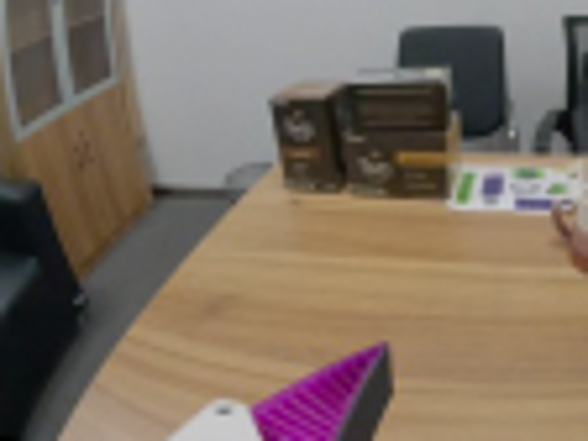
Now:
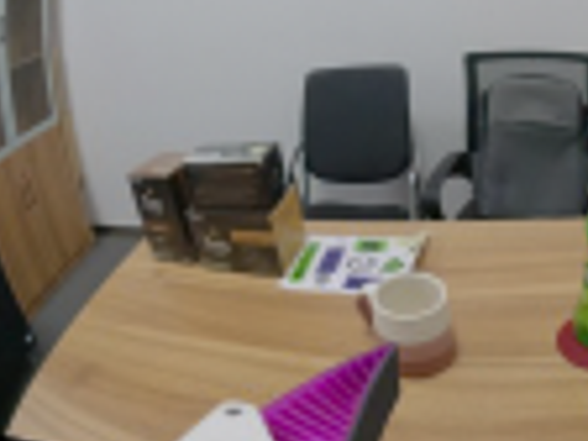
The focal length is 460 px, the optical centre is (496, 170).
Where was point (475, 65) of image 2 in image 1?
[573, 28]
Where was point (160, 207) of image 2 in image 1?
[308, 131]
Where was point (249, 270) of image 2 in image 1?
[408, 194]
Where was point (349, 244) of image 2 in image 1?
[505, 172]
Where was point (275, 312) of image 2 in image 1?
[450, 230]
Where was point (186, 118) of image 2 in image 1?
[264, 76]
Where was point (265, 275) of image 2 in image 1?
[428, 198]
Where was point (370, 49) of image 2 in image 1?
[460, 11]
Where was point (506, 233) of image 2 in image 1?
out of view
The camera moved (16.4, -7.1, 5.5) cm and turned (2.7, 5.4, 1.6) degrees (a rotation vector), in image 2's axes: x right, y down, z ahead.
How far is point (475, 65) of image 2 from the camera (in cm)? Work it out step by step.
In image 1: (573, 28)
Lens distortion: too large to triangulate
Depth ≈ 137.7 cm
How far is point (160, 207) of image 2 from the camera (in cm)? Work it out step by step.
In image 1: (308, 131)
Lens distortion: too large to triangulate
Depth ≈ 53.1 cm
